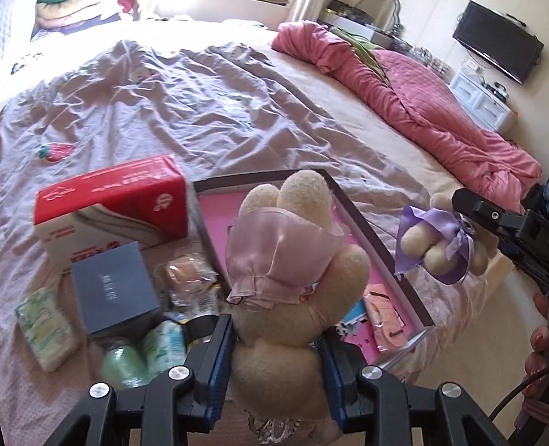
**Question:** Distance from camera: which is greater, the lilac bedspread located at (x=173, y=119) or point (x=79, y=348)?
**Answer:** the lilac bedspread located at (x=173, y=119)

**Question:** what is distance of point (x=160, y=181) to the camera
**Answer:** 267 millimetres

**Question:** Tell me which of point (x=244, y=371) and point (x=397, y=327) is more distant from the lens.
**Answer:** point (x=397, y=327)

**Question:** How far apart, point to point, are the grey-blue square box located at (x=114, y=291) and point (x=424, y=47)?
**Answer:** 3027 millimetres

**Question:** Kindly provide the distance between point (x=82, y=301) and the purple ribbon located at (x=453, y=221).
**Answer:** 295 millimetres

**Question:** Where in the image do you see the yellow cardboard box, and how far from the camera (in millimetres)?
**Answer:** yellow cardboard box not visible

